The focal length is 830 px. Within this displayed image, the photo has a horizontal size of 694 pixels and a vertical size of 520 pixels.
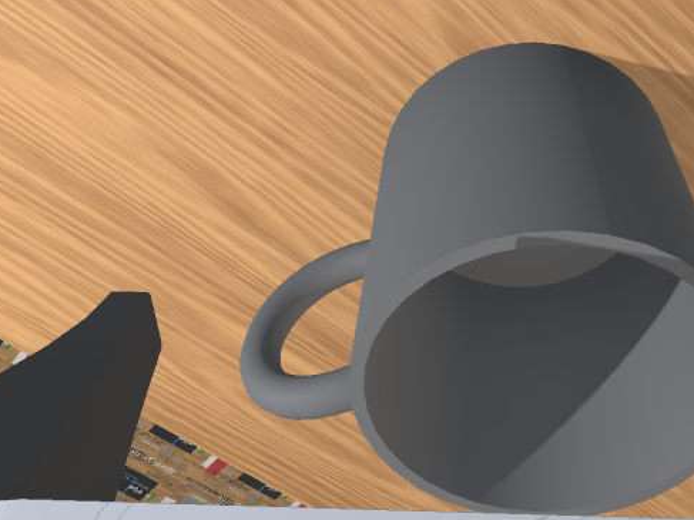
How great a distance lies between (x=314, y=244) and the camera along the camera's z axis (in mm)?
251

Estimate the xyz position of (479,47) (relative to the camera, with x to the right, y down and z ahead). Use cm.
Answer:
(3.4, -5.4, 20.8)

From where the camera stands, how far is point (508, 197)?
0.150 m

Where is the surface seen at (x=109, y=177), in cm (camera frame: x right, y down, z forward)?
(-6.9, -2.4, 24.5)

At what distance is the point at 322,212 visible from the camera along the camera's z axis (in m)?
0.244

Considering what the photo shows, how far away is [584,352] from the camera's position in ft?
0.712

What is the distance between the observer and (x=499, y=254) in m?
0.240

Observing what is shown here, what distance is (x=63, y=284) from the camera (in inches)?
10.71

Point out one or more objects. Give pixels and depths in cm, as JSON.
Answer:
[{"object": "mug", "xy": [527, 328], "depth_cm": 23.2}]

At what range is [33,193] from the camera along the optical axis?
0.826ft

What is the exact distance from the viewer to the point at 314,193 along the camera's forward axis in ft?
0.788
